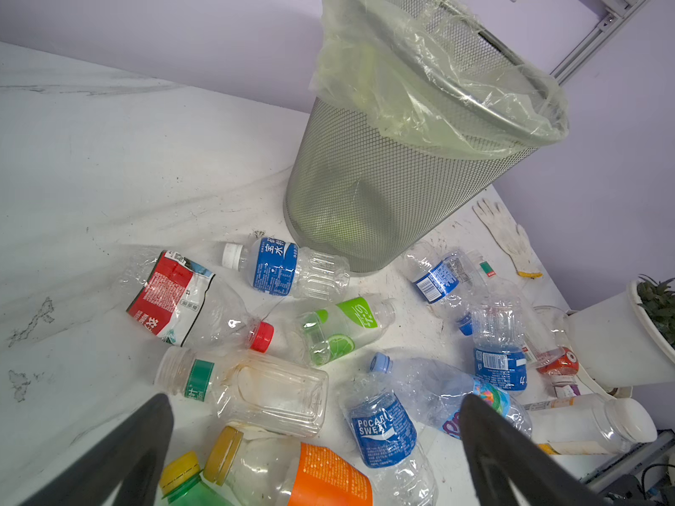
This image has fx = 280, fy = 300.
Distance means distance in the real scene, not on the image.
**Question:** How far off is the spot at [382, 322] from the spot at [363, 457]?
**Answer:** 5.4 in

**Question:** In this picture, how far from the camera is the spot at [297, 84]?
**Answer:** 23.2 in

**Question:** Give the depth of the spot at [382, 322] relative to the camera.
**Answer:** 14.5 in

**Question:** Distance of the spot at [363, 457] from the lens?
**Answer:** 12.0 in

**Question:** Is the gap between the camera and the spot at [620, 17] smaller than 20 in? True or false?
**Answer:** false

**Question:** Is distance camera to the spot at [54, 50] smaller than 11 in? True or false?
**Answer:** false

